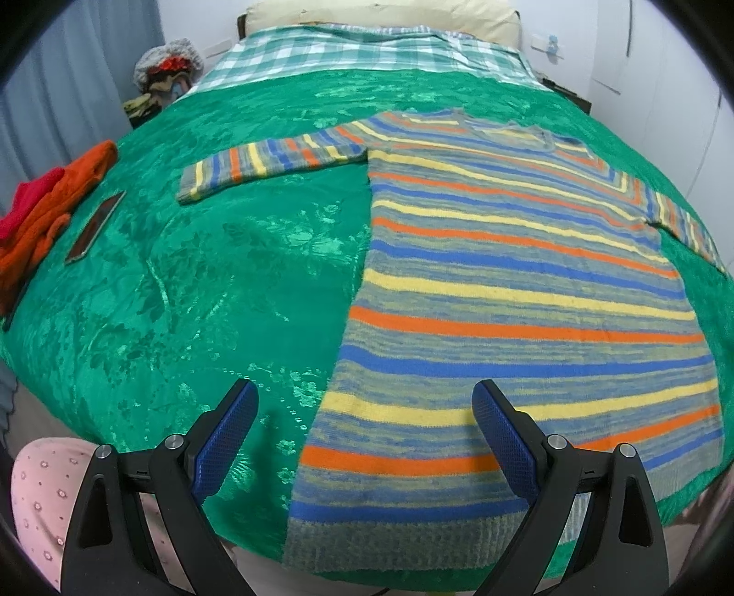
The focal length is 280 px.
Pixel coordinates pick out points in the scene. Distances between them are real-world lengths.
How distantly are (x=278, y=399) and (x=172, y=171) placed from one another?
430 millimetres

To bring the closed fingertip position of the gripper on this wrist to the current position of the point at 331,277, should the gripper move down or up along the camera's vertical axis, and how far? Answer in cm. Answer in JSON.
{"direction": "up", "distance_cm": 5.4}

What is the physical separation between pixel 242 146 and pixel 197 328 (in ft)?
1.052

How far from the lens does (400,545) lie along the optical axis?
0.325ft

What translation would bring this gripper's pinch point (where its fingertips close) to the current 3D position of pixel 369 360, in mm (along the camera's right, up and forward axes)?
(5, 4, 25)

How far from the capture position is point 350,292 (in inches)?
7.55

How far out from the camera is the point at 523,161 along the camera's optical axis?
0.289 metres

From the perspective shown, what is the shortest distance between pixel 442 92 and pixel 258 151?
0.479 metres

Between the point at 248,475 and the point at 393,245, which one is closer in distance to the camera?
the point at 248,475

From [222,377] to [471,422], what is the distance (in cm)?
14.7

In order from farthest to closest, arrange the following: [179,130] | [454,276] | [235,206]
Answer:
1. [179,130]
2. [235,206]
3. [454,276]

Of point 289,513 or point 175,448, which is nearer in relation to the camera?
point 175,448

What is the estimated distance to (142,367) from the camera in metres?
0.154

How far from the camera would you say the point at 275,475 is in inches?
4.90

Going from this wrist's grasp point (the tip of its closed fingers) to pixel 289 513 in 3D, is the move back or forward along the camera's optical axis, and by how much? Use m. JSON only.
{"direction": "back", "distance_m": 0.024}

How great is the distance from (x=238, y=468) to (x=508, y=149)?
0.446m

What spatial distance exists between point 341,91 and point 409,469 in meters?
0.694

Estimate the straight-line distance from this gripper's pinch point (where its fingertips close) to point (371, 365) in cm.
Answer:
2.5

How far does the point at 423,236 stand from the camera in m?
0.214

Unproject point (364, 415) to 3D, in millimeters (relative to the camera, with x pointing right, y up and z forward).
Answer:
(2, -57, 138)

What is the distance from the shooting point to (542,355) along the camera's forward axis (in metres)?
0.152

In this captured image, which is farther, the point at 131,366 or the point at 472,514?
the point at 131,366

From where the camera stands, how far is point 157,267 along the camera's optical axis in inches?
8.55

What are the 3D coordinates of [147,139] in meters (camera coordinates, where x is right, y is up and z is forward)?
(-0.579, 0.451, 0.506)

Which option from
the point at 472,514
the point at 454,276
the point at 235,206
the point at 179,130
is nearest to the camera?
the point at 472,514

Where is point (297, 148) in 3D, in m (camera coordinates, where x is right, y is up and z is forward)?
(-0.082, 0.207, 0.328)

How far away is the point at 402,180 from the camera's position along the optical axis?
0.857 ft
